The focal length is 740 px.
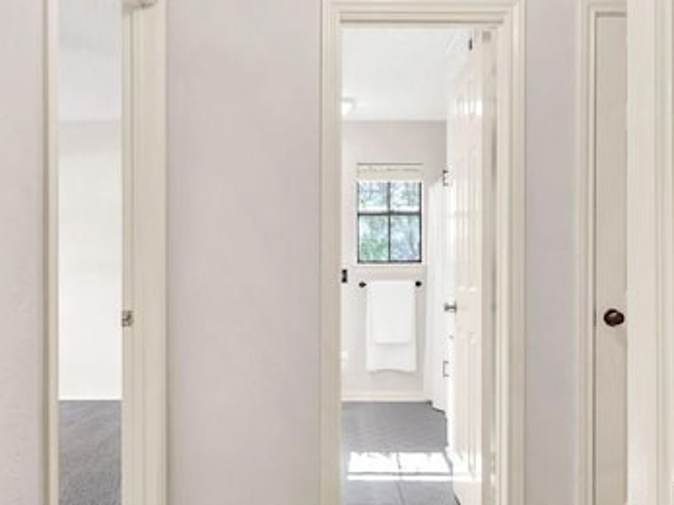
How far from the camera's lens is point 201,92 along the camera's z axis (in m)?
2.70

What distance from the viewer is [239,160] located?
269 centimetres

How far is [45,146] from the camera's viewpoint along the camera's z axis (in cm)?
156

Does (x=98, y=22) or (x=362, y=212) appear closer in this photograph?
(x=98, y=22)

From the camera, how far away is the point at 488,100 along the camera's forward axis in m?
2.84

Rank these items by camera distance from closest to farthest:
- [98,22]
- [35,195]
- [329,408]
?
1. [35,195]
2. [329,408]
3. [98,22]

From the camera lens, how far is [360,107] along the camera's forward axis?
6020 millimetres

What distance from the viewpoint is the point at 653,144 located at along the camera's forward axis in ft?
3.32

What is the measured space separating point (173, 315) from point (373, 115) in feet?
13.1

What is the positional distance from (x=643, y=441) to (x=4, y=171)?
3.85 feet

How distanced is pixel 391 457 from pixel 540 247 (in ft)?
6.74

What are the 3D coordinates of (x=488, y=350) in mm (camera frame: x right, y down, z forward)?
(586, 381, 2837)

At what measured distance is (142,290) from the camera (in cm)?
254

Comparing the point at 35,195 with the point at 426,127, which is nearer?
the point at 35,195

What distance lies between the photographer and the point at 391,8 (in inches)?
107

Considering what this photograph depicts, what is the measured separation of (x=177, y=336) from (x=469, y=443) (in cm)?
141

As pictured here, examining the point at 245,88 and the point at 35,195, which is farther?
the point at 245,88

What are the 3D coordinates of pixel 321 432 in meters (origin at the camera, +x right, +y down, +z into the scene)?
(-0.06, 0.65, 2.64)

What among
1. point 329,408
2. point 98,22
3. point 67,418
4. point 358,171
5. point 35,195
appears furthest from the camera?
point 358,171

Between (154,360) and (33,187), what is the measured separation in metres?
1.14

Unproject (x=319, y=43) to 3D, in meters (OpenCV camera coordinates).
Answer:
(-0.06, -0.75, 2.72)

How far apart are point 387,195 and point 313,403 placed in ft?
13.3

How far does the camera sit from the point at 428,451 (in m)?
4.46
